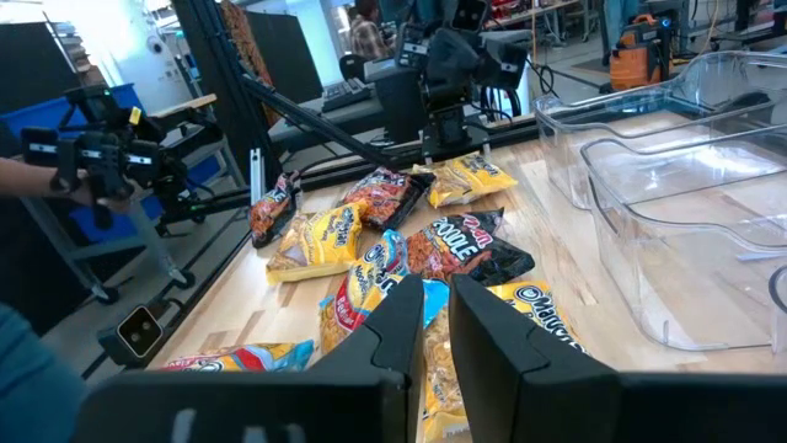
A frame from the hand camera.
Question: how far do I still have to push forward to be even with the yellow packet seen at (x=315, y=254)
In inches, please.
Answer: That'd be 13.3 inches.

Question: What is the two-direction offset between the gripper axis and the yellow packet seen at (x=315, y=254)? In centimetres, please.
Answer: It's 11.0 centimetres to the left and 14.4 centimetres down.

